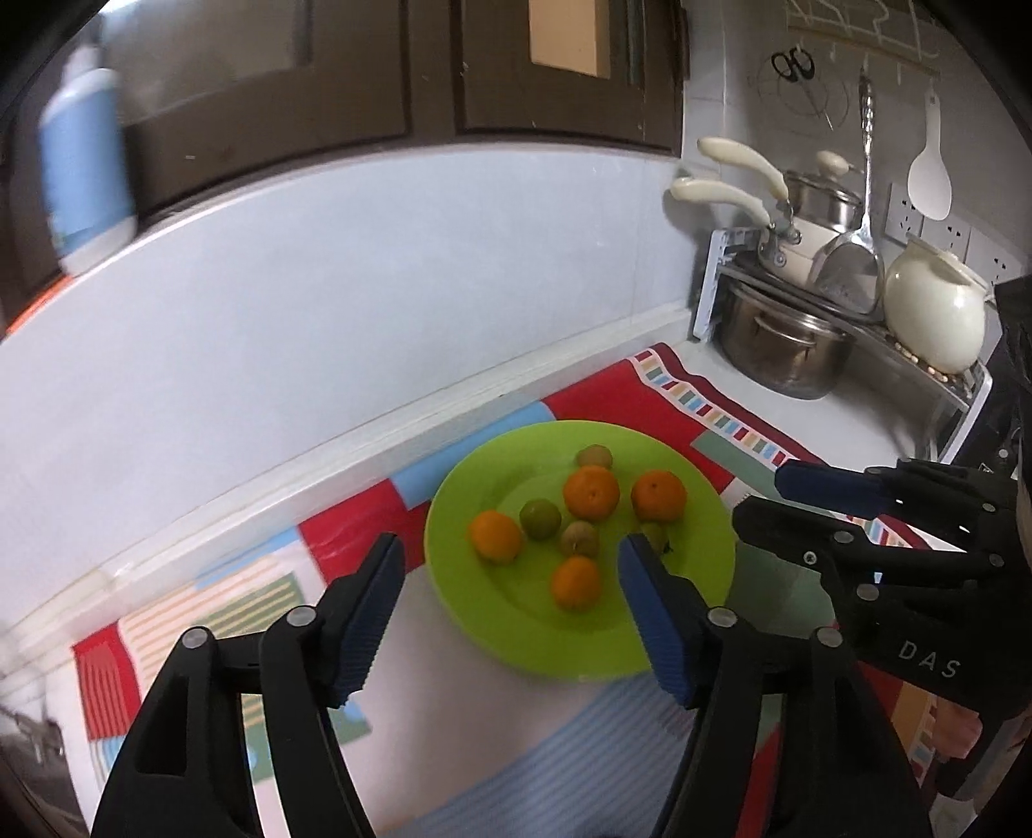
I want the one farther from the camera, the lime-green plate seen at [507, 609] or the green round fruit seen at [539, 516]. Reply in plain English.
Comparing how far the lime-green plate seen at [507, 609] and the green round fruit seen at [539, 516] are from the camera, the farther is the green round fruit.
